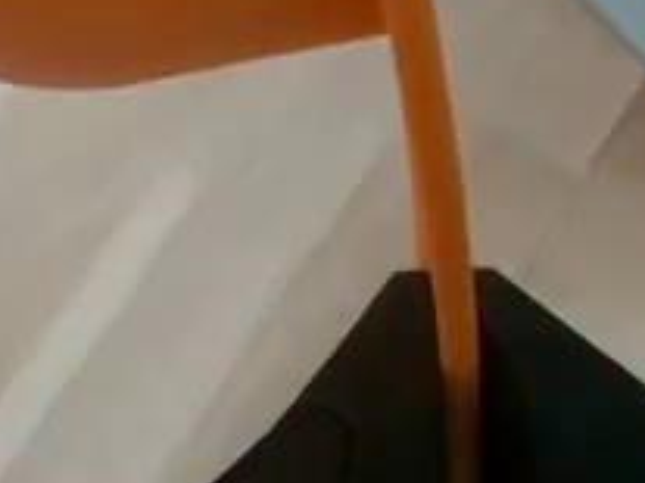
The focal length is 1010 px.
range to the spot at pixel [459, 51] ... 26.3 cm.
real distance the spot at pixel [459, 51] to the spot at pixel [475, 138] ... 2.4 cm.
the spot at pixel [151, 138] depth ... 26.8 cm.
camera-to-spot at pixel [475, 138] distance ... 26.0 cm.
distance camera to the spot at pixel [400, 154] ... 26.0 cm.
